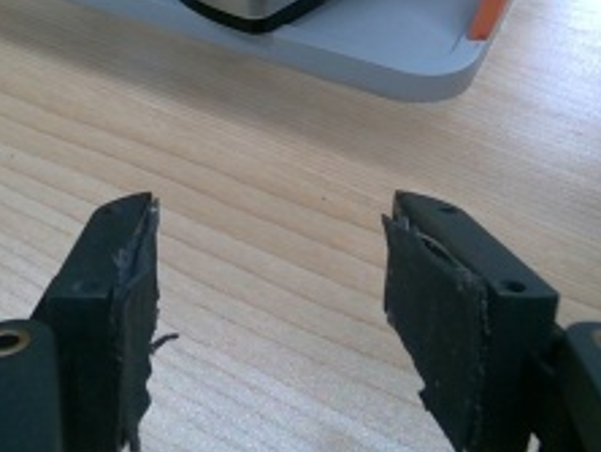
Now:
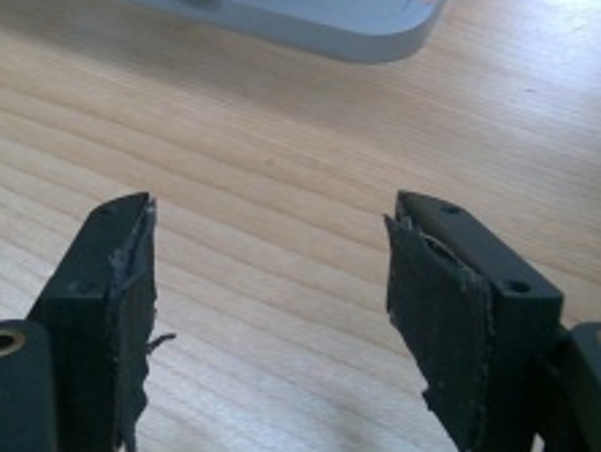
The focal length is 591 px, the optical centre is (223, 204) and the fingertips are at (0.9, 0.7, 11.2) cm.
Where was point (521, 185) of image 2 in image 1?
[570, 227]
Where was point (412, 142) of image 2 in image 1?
[463, 181]
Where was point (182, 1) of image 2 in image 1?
[236, 37]
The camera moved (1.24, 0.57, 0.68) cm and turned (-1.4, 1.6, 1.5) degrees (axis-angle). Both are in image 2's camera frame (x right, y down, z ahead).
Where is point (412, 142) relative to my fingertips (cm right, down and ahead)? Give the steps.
In image 1: (463, 181)
Lens distortion: small
With the camera's turn undone = (463, 181) rotated by (1.4, -1.6, -1.5) degrees = (443, 161)
Parallax in x = 443 − 412 = 31 px
Pixels from centre = 443 − 223 = 220 px
Depth = (focal length × move right − pixels from centre × move ahead) / parallax = (591 × 1.24 − 220 × 0.68) / 31 = (732.84 − 149.6) / 31 = 583.24 / 31 = 18.8 cm
Right of the camera = (x − centre x) × depth / focal length = (412 − 223) × 18.8 / 591 = 6.0 cm
Down from the camera = (y − centre y) × depth / focal length = (142 − 204) × 18.8 / 591 = -2.0 cm
From the fingertips = (right, down, depth) − fingertips = (6.0, -2.0, 18.8) − (0.9, 0.7, 11.2) = (5.1, -2.7, 7.6) cm
Between the fingers? no
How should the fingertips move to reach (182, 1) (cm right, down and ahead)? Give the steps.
In image 1: (236, 37)
Lens distortion: small
With the camera's turn undone = (236, 37) rotated by (1.4, -1.6, -1.5) degrees = (215, 21)
Parallax in x = 215 − 182 = 33 px
Pixels from centre = 215 − 223 = -8 px
Depth = (focal length × move right − pixels from centre × move ahead) / parallax = (591 × 1.24 − (-8) × 0.68) / 33 = (732.84 − (-5.44)) / 33 = 738.28 / 33 = 22.4 cm
Right of the camera = (x − centre x) × depth / focal length = (182 − 223) × 22.4 / 591 = -1.6 cm
Down from the camera = (y − centre y) × depth / focal length = (1 − 204) × 22.4 / 591 = -7.7 cm
From the fingertips = (right, down, depth) − fingertips = (-1.6, -7.7, 22.4) − (0.9, 0.7, 11.2) = (-2.5, -8.4, 11.2) cm
Between the fingers? no
